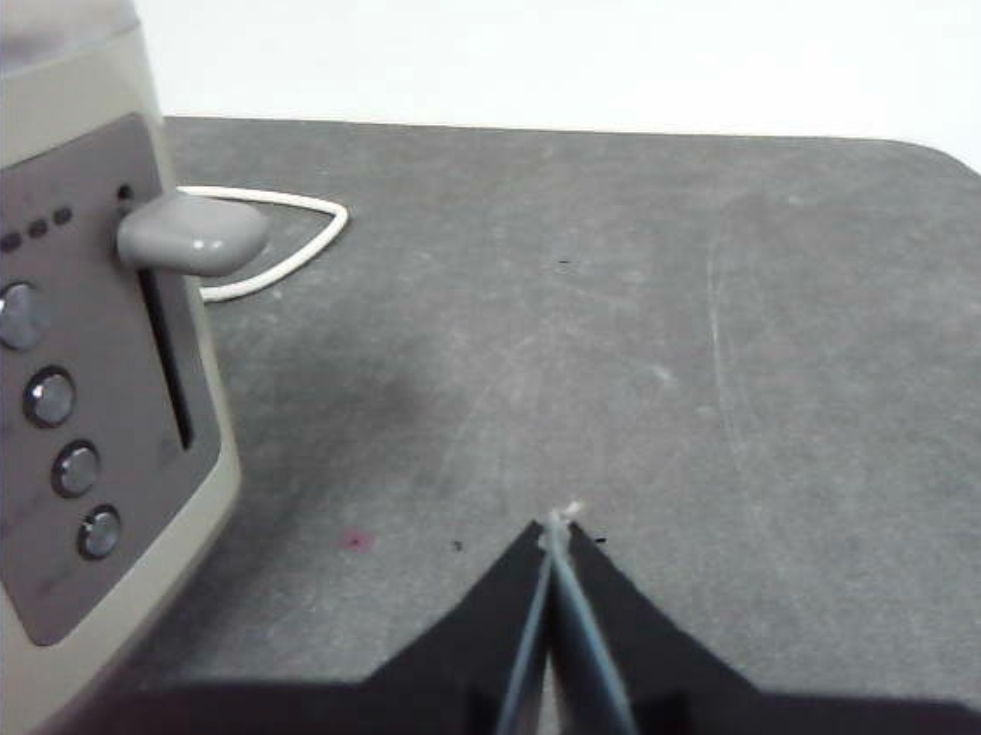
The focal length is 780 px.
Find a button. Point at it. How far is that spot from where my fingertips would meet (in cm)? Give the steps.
Where the fingertips would meet: at (565, 535), depth ≈ 13.4 cm
Button: at (51, 397), depth ≈ 17.8 cm
Ahead = object depth - fingertip depth = 17.8 - 13.4 = 4.4 cm
Right of the fingertips ≈ -11.6 cm
Down from the fingertips ≈ -2.3 cm
Straight-line distance = √(ahead² + right² + down²) = √(4.4² + (-11.6)² + (-2.3)²) = 12.6 cm
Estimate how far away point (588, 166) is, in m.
0.66
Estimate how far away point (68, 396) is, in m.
0.18
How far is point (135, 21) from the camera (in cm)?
19.8
